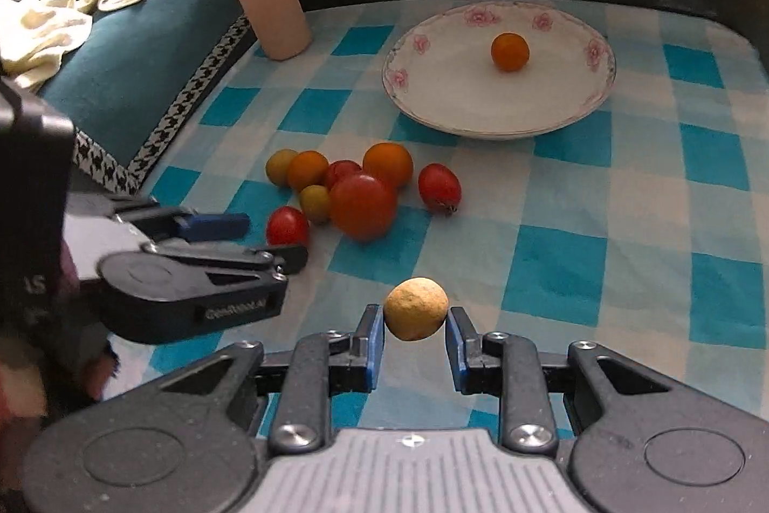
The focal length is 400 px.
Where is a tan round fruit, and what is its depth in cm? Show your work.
Location: (417, 305)
Endpoints: (402, 282), (429, 335)
Apparent size = √((429 − 402)² + (335 − 282)²) = 59 px
True size ≈ 2.1 cm
Distance from the camera = focal length × true size ÷ apparent size = 400 × 2.1 ÷ 59 = 14.2 cm
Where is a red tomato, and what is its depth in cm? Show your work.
Location: (438, 183)
Endpoints: (439, 164), (439, 212)
Apparent size = 212 − 164 = 48 px
True size ≈ 3.0 cm
Distance from the camera = focal length × true size ÷ apparent size = 400 × 3.0 ÷ 48 = 25.0 cm
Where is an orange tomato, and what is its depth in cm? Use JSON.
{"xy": [510, 51], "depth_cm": 29.6}
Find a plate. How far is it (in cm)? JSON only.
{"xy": [441, 76], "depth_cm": 32.2}
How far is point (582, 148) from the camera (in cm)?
26.2
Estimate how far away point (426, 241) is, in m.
0.250
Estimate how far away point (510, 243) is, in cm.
23.6
